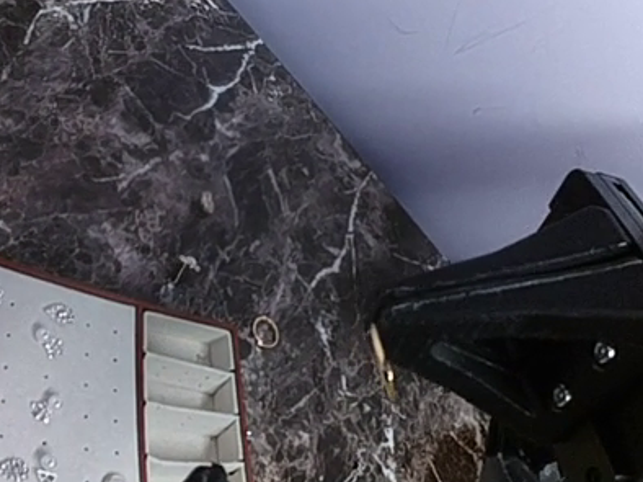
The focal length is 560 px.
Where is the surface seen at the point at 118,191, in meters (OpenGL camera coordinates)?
(-0.122, 0.028, -0.322)

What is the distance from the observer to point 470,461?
44.1 centimetres

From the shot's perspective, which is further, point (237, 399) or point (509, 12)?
point (509, 12)

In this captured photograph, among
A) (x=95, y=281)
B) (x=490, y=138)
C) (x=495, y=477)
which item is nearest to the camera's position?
(x=495, y=477)

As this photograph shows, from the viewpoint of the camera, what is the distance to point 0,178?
26.4 centimetres

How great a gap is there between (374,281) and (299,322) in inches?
4.36

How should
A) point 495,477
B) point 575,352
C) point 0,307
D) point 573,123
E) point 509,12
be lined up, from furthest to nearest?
point 573,123 > point 509,12 > point 0,307 > point 575,352 > point 495,477

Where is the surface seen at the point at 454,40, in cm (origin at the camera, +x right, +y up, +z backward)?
(13.9, 20.8, -54.7)

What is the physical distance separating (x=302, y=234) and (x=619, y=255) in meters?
0.307

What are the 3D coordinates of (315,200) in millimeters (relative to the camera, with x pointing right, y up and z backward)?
(-5, 34, -468)

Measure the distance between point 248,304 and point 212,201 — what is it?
0.243 feet

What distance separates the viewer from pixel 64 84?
32.4cm

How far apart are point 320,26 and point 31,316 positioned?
0.469 m

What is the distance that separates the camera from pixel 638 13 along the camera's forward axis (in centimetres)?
46.6

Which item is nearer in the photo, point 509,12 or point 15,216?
point 15,216

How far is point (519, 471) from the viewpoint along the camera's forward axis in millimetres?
84

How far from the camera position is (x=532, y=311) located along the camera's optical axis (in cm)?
13.3

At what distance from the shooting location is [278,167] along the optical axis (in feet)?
1.484

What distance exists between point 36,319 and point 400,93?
1.540ft

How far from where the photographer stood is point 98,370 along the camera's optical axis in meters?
0.236

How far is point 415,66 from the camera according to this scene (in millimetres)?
574

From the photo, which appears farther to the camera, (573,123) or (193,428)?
(573,123)

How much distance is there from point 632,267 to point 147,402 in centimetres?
20.9
